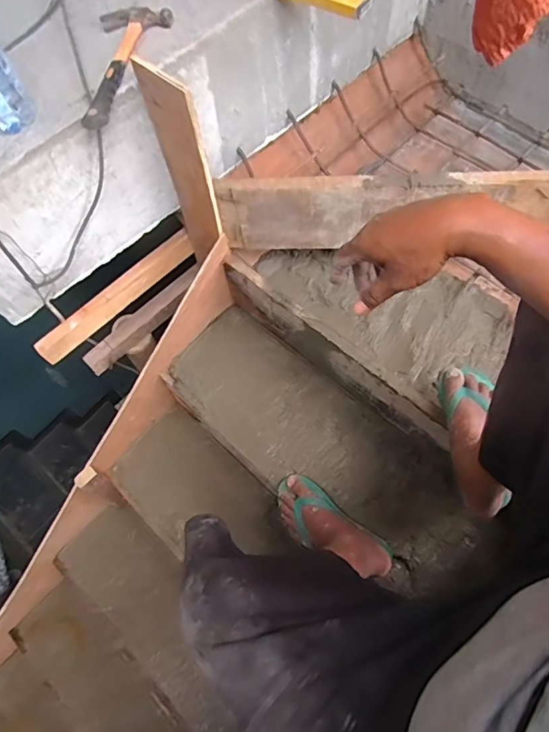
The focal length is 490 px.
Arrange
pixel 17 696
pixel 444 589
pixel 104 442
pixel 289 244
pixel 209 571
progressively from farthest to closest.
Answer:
pixel 17 696
pixel 104 442
pixel 289 244
pixel 444 589
pixel 209 571

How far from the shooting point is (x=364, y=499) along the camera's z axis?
38.96 inches

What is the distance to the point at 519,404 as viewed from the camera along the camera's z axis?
1.765 feet

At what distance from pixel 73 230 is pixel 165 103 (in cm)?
28.9

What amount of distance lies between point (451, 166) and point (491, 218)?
95.5 cm

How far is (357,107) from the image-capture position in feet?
4.394

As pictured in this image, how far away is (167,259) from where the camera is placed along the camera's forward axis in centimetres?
119.1

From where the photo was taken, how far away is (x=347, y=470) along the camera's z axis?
101.8 centimetres

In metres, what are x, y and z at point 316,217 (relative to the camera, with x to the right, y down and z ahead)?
(0.086, -0.299, 0.983)

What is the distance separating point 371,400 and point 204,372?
1.342 feet

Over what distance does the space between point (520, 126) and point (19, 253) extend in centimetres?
121.7

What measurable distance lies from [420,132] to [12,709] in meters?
2.074

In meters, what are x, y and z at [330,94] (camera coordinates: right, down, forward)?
(0.140, -0.675, 1.206)

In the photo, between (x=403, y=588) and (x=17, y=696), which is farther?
(x=17, y=696)

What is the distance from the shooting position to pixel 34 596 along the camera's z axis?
141.5cm

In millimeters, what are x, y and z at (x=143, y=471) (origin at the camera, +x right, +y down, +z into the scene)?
(-335, 270, 1264)

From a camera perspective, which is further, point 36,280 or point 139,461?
point 139,461

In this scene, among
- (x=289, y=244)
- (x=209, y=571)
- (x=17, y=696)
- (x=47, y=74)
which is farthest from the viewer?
(x=17, y=696)

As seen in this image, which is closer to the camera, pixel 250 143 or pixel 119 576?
pixel 250 143

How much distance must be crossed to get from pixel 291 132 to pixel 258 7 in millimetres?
304

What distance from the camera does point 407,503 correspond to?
0.982 meters

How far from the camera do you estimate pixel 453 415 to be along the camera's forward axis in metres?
0.851

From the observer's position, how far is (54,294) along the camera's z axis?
39.45 inches
